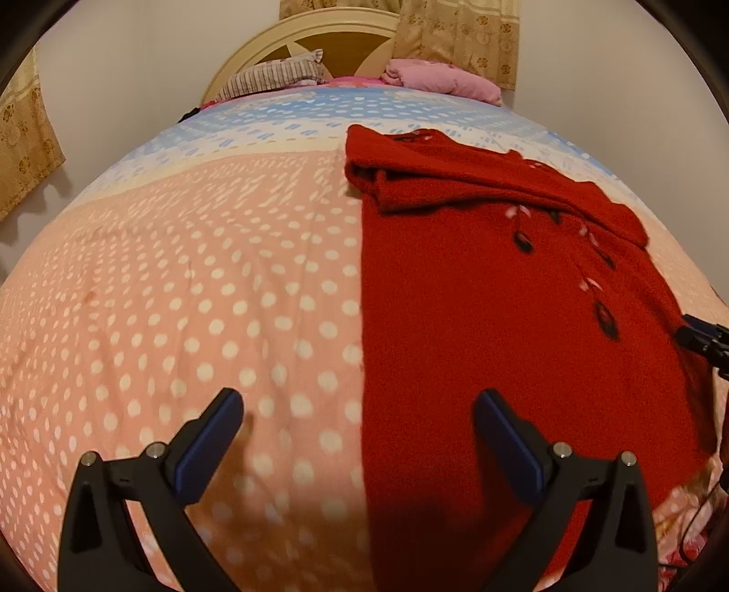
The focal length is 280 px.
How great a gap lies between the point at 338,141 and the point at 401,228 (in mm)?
258

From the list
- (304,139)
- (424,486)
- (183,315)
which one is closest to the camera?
(424,486)

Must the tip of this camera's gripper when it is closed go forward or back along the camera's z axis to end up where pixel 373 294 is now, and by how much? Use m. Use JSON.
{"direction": "forward", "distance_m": 0.021}

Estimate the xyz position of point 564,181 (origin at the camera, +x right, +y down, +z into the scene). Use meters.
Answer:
(0.285, -0.178, 0.273)

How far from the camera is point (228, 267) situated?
0.176 metres

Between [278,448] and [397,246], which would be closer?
[278,448]

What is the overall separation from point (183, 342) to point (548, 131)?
1.185 meters

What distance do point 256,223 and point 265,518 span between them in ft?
0.677

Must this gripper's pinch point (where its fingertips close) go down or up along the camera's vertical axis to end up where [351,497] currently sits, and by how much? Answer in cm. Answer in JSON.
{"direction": "down", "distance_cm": 3.7}

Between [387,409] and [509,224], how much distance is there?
0.168 m

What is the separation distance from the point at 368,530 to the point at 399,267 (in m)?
0.138

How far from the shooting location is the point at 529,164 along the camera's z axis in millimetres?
338

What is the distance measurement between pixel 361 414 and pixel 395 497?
38 mm

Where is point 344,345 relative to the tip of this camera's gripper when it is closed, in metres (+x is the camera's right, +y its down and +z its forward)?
(-0.006, -0.018, 0.005)

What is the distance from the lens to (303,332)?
14.0cm

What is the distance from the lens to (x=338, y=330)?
141 millimetres

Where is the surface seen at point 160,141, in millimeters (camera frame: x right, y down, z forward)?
(-583, -503, 562)

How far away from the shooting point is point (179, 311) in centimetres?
15.2

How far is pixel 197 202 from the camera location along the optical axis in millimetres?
252

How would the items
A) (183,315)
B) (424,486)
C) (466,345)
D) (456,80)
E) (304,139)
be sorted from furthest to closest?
(456,80) > (304,139) > (183,315) > (466,345) > (424,486)

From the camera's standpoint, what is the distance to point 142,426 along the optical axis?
10.4 centimetres

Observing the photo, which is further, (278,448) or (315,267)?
(315,267)

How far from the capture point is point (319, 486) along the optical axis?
9.4 centimetres

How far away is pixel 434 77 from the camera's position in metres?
0.914

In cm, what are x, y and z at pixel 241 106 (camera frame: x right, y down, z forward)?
(-43.4, -77.6, 78.4)

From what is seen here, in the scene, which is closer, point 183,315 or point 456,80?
point 183,315

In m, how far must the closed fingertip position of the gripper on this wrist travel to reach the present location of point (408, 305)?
0.049
